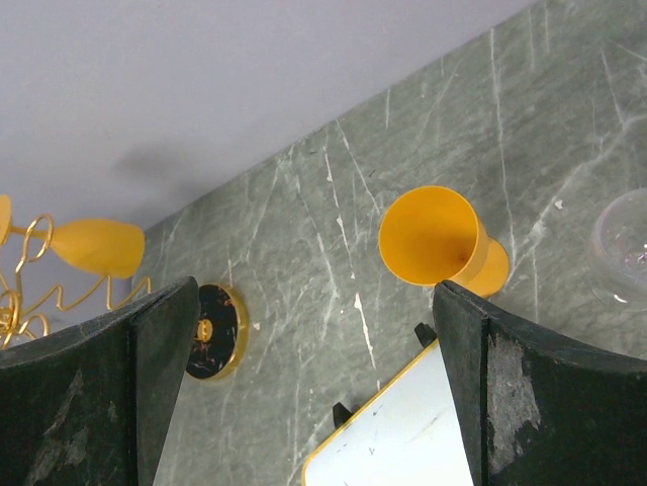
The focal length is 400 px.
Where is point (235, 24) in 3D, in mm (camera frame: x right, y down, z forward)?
(-106, -237, 435)

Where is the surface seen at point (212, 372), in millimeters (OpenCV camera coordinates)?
(-182, 202, 608)

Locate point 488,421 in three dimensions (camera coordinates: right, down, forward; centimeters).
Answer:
(4.0, 4.7, 10.1)

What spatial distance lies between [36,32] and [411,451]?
558 millimetres

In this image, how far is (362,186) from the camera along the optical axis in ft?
1.836

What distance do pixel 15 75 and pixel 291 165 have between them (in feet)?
1.174

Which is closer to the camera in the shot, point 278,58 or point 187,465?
point 278,58

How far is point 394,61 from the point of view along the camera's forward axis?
53.1cm

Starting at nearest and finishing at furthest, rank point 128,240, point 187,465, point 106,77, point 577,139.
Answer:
point 577,139 < point 106,77 < point 128,240 < point 187,465

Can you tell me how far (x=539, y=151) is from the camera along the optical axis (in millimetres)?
443

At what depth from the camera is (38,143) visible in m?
0.543

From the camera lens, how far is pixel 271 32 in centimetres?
45.4

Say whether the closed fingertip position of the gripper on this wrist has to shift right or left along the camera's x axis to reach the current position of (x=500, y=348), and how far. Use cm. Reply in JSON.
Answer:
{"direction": "right", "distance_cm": 4.4}

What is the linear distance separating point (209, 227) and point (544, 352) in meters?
0.690

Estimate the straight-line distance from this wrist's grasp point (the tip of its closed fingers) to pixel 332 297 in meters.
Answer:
0.402

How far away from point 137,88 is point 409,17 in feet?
1.130

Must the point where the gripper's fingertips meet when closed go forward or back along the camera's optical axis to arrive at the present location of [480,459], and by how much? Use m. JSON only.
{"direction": "back", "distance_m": 0.043}

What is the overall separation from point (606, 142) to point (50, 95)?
0.632 metres

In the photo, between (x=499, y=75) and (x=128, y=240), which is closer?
(x=499, y=75)

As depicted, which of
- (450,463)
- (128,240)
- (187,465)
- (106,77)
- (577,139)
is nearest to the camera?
(450,463)

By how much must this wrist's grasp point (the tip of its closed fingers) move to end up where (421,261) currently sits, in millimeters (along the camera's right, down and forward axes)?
(86, 3, 217)

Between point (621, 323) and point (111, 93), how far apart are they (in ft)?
2.023

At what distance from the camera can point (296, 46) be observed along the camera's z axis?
0.479 metres

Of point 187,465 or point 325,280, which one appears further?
point 187,465

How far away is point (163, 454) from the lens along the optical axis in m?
0.656

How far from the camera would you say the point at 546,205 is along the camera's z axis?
1.401 ft

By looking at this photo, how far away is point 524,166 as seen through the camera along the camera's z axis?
0.448 metres
